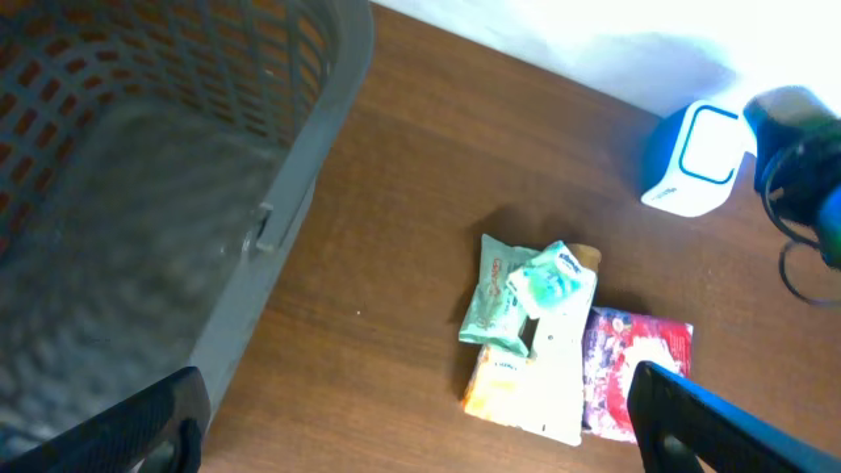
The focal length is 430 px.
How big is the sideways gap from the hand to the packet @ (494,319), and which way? Just about 79 millimeters to the right.
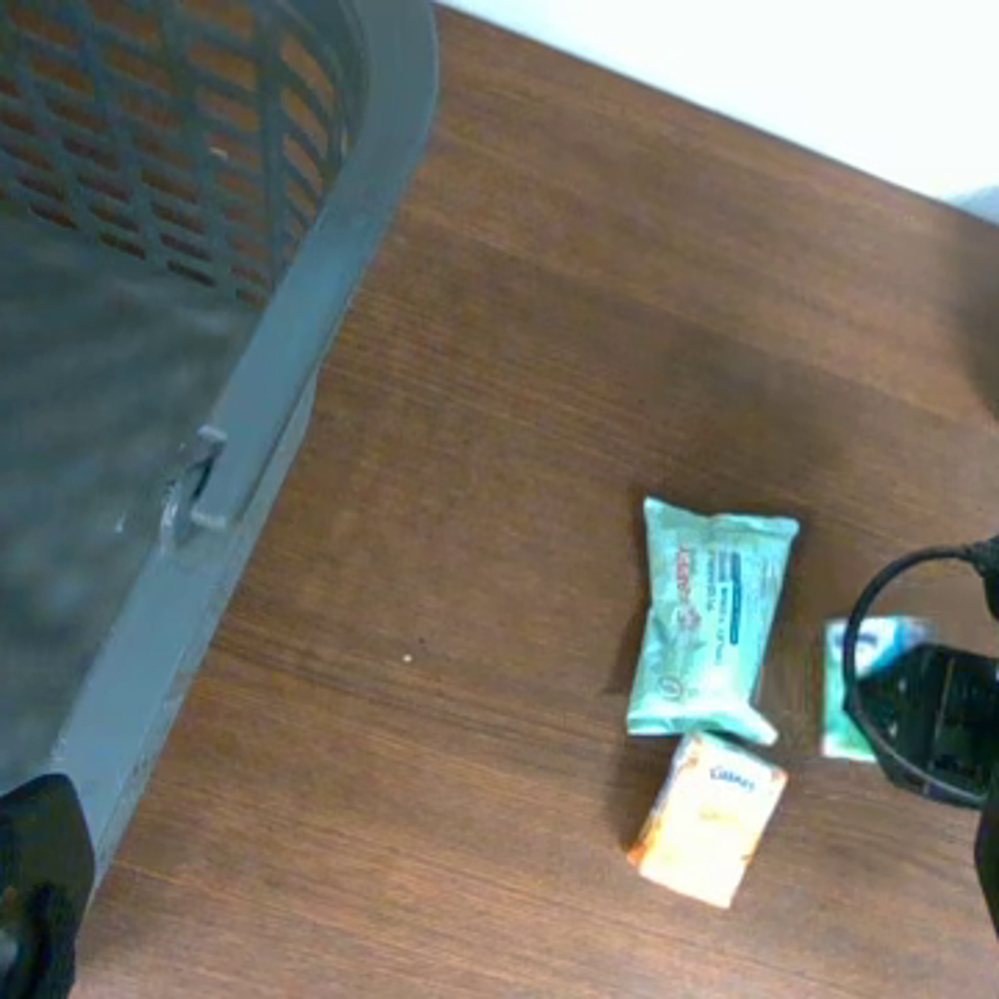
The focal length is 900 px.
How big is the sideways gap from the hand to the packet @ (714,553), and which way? Just about 95 millimeters to the right.
